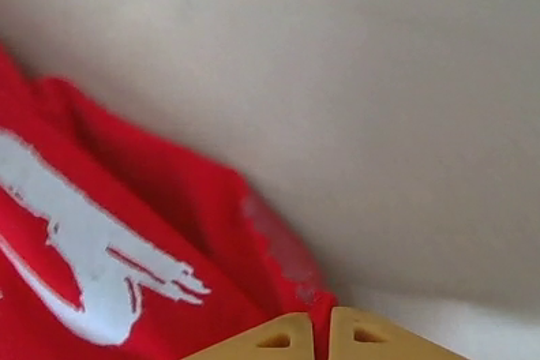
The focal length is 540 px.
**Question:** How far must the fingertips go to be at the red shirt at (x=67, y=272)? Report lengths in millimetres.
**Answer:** approx 54 mm

